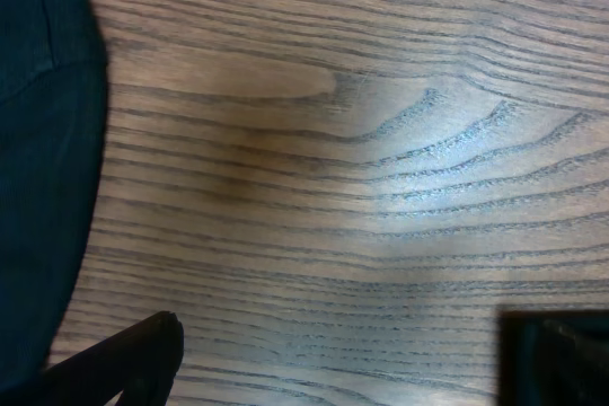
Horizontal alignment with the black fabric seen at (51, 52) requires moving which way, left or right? left
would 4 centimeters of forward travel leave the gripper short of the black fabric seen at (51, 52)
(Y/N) Y
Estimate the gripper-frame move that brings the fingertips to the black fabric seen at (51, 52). 11.0 centimeters left, then 6.4 centimeters up, then 6.9 centimeters forward
